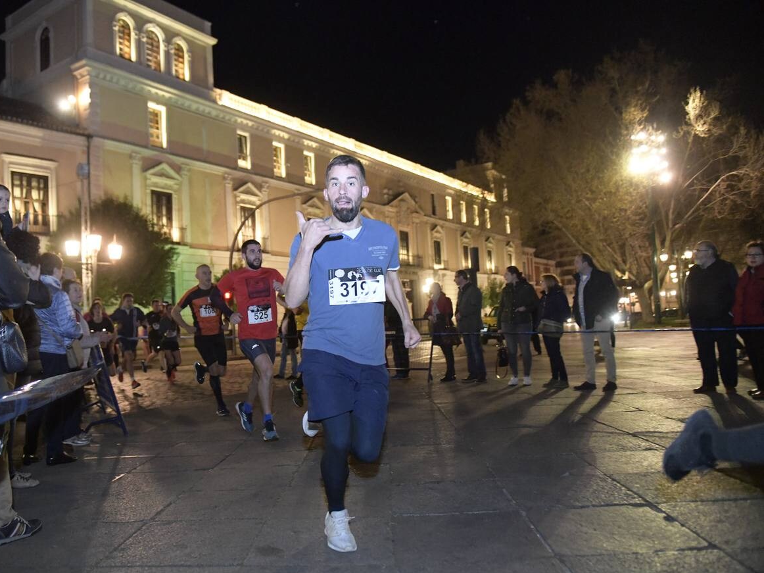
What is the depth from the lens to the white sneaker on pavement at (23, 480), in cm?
491.0
